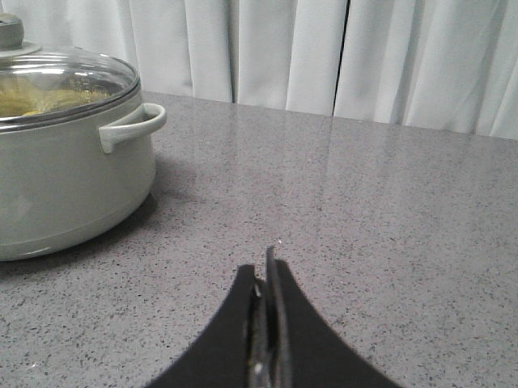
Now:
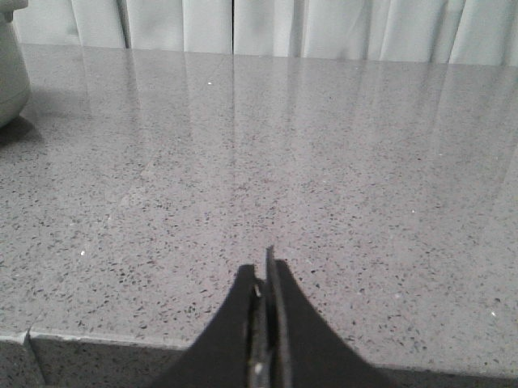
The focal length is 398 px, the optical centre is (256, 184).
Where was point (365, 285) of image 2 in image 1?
out of view
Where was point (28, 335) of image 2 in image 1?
out of view
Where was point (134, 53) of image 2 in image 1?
[239, 110]
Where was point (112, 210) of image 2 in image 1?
hidden
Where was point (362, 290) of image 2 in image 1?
out of view
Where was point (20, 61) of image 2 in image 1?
[151, 155]
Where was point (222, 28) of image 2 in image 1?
[326, 92]
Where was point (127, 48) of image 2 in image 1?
[233, 103]
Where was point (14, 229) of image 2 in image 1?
[141, 346]
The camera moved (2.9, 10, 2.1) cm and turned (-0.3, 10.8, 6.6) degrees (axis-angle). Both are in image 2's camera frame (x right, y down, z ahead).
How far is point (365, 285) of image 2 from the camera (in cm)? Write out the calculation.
Match in image 1: out of view, so can't triangulate
Depth ≈ 22.2 cm
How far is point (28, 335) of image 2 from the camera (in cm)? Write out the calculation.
Match in image 1: out of view, so can't triangulate
Depth ≈ 18.8 cm
